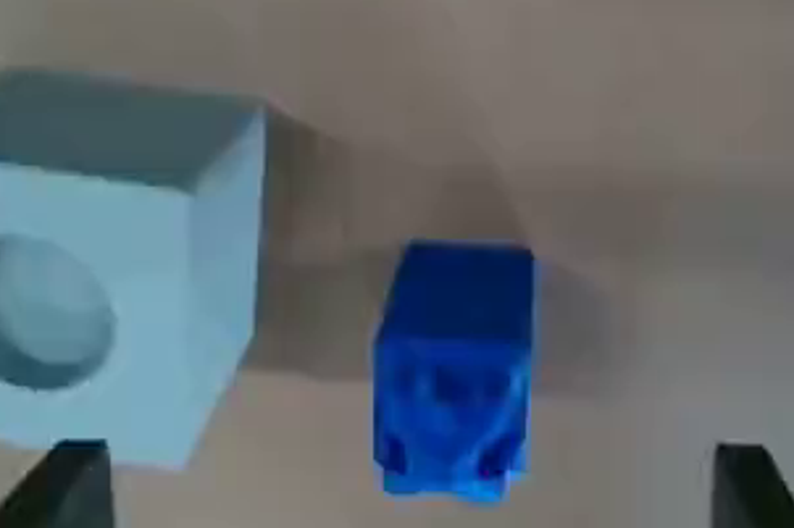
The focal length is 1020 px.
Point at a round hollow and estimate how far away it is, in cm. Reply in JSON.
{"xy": [32, 311], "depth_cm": 29.7}
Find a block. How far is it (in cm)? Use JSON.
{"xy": [61, 219], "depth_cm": 27.6}
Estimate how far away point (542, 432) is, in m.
0.371
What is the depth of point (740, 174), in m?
0.336
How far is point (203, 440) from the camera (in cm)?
38.2
